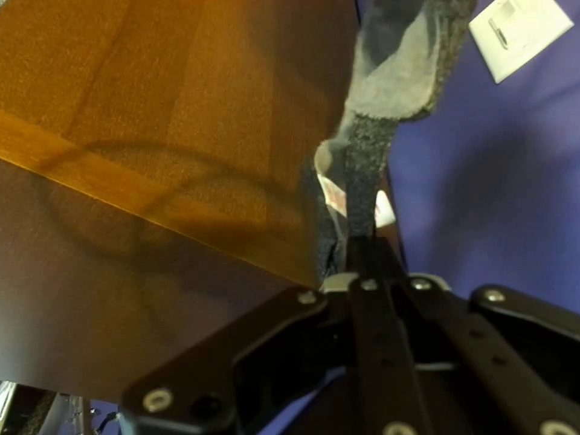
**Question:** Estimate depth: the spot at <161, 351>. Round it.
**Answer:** That's 40 centimeters.

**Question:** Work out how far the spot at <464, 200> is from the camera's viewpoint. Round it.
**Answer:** The depth is 44 centimeters.

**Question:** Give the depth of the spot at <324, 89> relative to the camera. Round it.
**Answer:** Its depth is about 55 centimeters.

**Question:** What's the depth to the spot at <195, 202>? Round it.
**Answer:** 31 centimeters or so.

